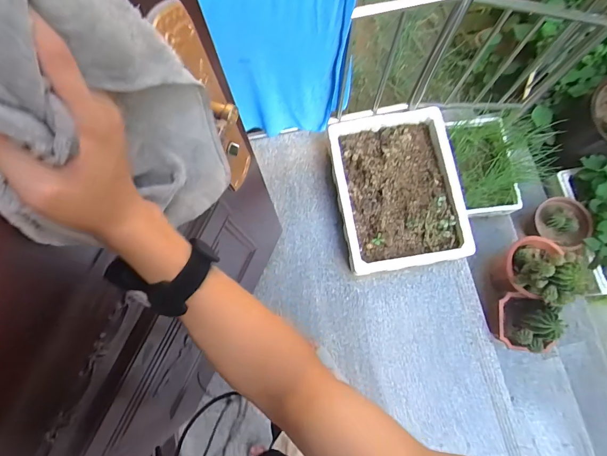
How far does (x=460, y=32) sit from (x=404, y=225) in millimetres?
1361

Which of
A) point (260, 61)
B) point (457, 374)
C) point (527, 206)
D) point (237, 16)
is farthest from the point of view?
point (527, 206)

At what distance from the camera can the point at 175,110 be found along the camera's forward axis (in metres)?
0.37

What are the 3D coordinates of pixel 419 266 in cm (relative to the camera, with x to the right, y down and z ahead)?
(44.5, 14.6, 137.4)

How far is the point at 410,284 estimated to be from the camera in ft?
4.57

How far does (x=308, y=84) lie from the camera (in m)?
1.10

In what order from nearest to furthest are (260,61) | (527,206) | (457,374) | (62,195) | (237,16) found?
1. (62,195)
2. (237,16)
3. (260,61)
4. (457,374)
5. (527,206)

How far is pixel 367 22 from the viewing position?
2.05m

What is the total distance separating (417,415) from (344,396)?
120.3 centimetres

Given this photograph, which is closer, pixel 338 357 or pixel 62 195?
pixel 62 195

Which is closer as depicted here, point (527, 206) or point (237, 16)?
point (237, 16)

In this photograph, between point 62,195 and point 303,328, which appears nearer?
point 62,195

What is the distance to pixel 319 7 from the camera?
80.7 centimetres

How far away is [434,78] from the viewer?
1.97 meters

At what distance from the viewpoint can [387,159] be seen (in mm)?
1349

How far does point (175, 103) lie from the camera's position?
365mm

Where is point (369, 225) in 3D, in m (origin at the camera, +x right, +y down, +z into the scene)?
(0.244, -0.011, 1.323)

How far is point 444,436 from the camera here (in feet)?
4.17

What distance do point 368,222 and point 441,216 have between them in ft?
0.84

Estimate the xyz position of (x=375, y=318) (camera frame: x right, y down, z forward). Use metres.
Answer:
(0.274, 0.347, 1.374)

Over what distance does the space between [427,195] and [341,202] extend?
12.44 inches

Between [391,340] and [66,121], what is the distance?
133.6cm

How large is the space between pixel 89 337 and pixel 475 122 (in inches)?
60.53
